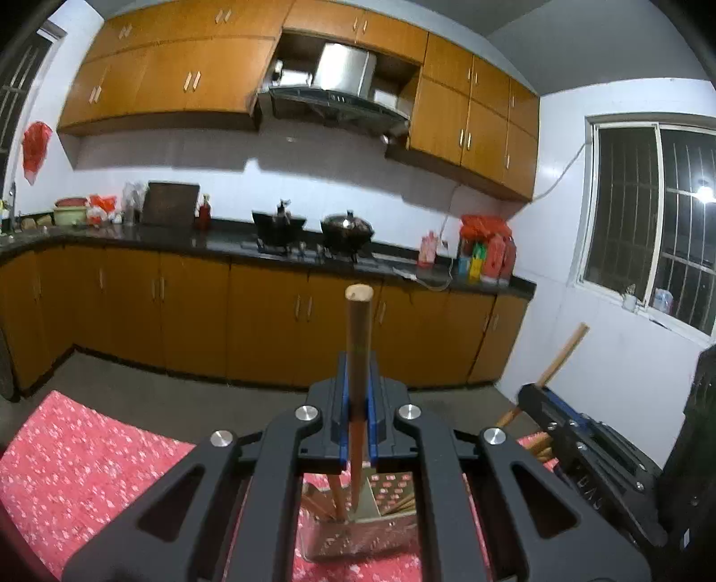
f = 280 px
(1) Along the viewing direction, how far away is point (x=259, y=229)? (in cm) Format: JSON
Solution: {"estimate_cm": 141.4}
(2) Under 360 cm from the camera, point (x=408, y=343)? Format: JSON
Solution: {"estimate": true}
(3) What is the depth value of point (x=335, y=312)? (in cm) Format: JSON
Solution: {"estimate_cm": 137.0}
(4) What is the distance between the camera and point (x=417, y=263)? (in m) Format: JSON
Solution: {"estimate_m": 1.919}
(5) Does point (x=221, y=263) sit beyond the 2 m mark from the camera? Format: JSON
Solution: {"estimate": false}
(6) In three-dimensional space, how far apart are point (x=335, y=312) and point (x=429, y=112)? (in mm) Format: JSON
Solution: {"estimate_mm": 1310}
